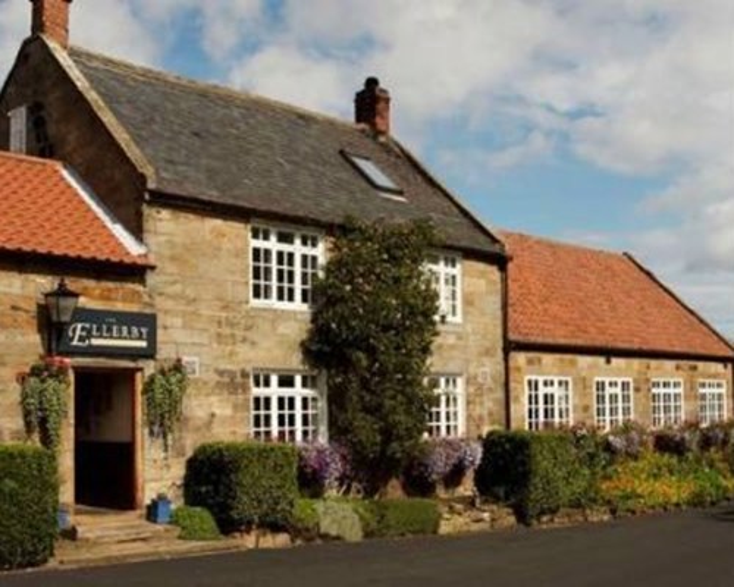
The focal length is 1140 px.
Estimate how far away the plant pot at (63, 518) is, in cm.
1608.6
